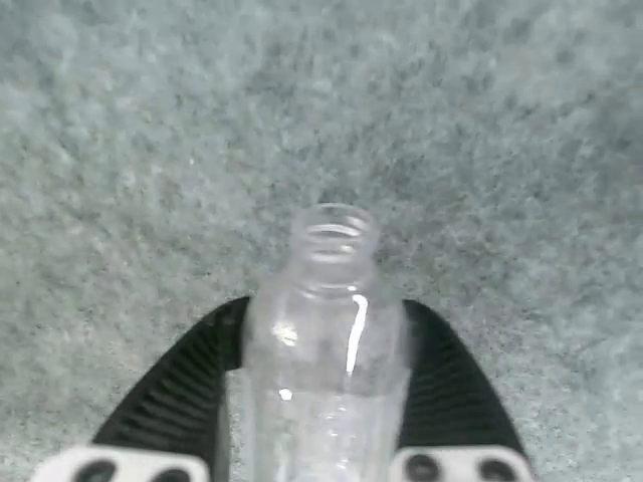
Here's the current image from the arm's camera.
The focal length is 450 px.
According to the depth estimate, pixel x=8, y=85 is 12.1 cm from the camera.
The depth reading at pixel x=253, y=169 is 12.2 cm.
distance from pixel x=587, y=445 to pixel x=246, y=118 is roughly 15.0 cm
